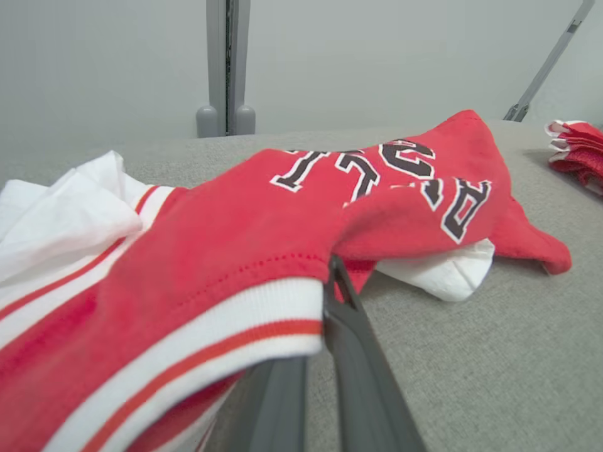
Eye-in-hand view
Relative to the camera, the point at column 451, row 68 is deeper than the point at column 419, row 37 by 10 cm.
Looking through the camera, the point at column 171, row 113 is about 54 cm away.
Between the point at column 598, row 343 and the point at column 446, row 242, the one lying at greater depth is the point at column 598, row 343.
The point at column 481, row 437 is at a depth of 13 cm.
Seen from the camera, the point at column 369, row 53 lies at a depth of 60 cm.
